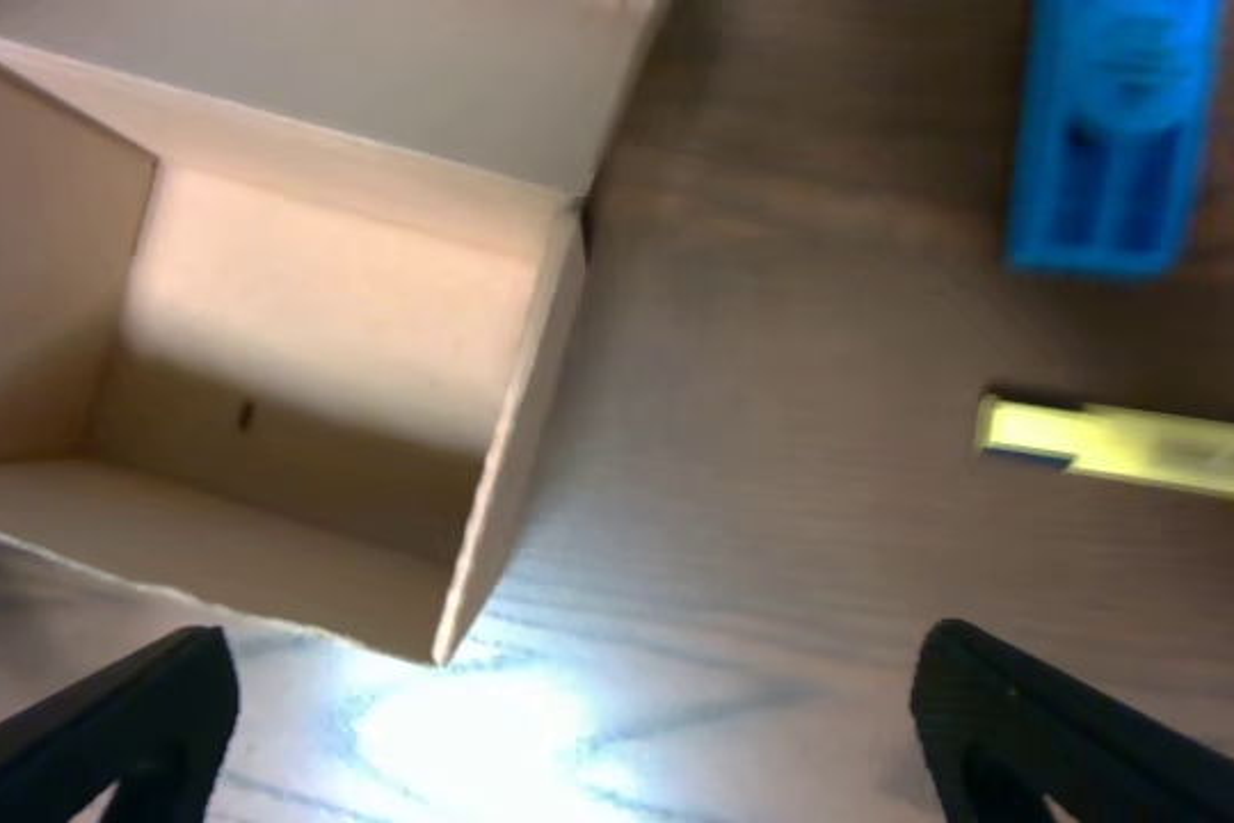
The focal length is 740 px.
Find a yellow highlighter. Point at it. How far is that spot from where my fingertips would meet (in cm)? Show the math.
Where the fingertips would meet: pixel (567, 681), depth ≈ 9.5 cm
Yellow highlighter: pixel (1107, 442), depth ≈ 27.6 cm
Forward = object depth − fingertip depth = 27.6 − 9.5 = 18.1 cm
Right of the fingertips ≈ 20.2 cm
Down from the fingertips ≈ -2.2 cm
Straight-line distance = √(forward² + right² + down²) = √(18.1² + 20.2² + (-2.2)²) = 27.2 cm
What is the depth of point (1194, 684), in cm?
28.9
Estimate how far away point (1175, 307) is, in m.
0.289
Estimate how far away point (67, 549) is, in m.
0.226
